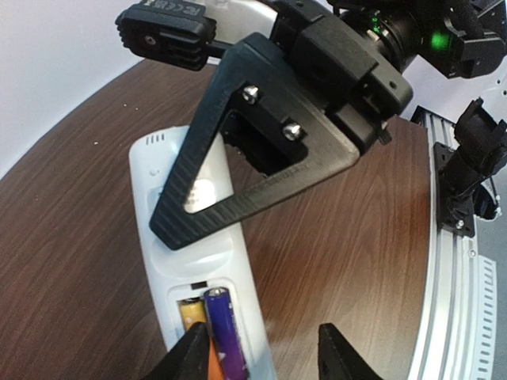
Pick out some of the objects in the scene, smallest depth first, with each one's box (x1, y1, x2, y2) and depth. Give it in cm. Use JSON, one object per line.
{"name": "purple battery", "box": [204, 287, 249, 380], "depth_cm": 9.6}
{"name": "orange battery", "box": [178, 298, 224, 380], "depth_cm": 9.8}

